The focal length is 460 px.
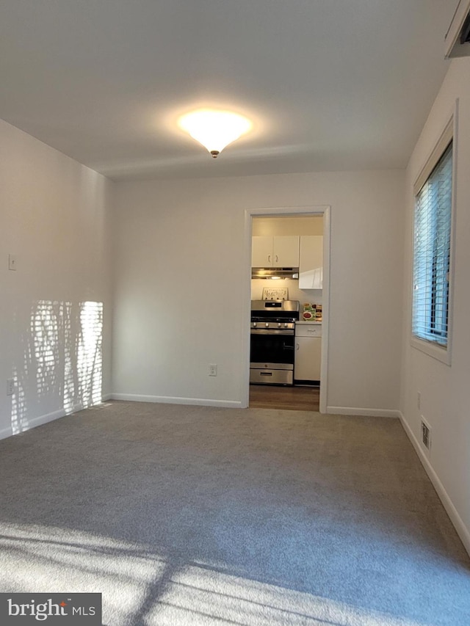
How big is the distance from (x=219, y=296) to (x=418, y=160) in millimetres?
2231

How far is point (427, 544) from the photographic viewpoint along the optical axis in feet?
6.52

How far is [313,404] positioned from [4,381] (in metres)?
3.06

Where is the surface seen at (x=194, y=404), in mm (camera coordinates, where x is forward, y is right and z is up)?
(4789, -420, -963)

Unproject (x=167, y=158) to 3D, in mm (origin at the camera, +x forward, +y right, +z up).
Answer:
(4203, -625, 1420)

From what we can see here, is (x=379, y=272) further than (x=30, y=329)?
Yes

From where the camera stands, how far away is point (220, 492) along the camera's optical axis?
2506 mm

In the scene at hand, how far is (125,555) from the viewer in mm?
1825

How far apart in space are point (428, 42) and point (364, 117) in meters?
0.90

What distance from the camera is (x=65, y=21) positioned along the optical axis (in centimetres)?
221

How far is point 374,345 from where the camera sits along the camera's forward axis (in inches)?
174

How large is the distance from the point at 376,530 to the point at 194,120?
284 centimetres

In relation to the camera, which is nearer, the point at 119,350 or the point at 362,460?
the point at 362,460

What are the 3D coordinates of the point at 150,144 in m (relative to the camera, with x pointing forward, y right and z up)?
(3.85, -0.71, 1.42)

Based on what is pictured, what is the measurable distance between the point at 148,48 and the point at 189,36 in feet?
0.82

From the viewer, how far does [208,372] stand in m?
4.78

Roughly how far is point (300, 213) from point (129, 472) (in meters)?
2.98

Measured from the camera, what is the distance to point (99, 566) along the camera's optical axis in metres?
1.75

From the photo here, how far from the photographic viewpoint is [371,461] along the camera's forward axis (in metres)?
3.06

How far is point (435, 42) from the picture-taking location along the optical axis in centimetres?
232

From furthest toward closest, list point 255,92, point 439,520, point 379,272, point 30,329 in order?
point 379,272 > point 30,329 > point 255,92 > point 439,520

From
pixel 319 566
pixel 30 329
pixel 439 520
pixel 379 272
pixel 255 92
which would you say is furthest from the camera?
pixel 379 272

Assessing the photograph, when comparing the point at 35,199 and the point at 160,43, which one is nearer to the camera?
the point at 160,43
